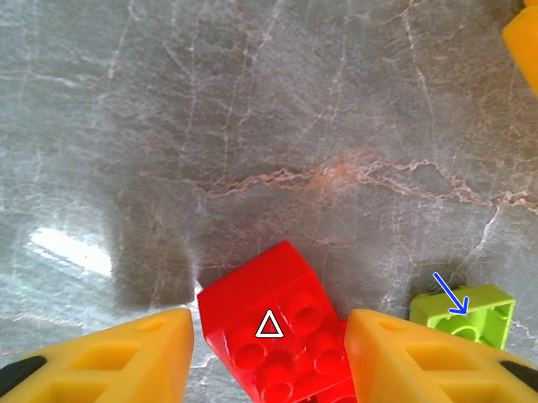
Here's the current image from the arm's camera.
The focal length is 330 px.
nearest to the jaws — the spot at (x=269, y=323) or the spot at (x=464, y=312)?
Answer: spot at (x=269, y=323)
